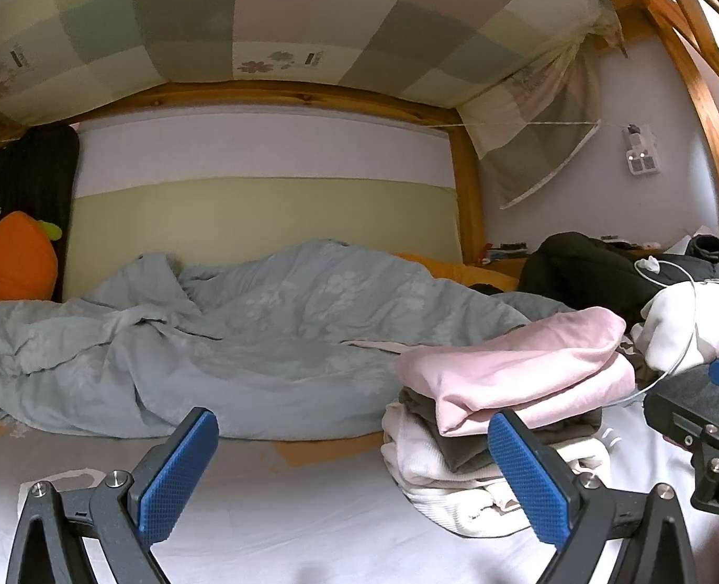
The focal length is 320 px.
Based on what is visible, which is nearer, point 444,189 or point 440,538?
point 440,538

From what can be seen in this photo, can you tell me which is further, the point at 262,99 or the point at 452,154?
the point at 452,154

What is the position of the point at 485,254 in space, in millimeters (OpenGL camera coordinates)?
(476, 148, -1149)

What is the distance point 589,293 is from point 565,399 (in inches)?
17.69

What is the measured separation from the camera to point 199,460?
0.084 meters

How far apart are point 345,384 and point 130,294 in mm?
624

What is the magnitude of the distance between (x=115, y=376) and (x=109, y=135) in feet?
2.931

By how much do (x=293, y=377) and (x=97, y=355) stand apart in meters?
0.344

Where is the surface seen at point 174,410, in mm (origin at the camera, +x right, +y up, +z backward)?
(-241, -150, -348)

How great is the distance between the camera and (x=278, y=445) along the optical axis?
0.342 metres

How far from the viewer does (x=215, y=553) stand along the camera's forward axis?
15.1 centimetres

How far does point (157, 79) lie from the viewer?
689 mm

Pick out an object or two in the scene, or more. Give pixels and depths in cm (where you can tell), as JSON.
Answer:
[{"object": "orange carrot plush", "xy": [7, 266]}, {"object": "rumpled grey-green duvet", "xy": [227, 345], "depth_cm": 46.6}]

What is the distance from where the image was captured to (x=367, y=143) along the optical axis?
3.577ft

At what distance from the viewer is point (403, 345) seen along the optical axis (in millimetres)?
498

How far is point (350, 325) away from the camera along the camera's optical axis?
58.2 cm

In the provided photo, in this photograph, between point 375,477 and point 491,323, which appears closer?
point 375,477

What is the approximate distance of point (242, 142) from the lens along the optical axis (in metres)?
0.921
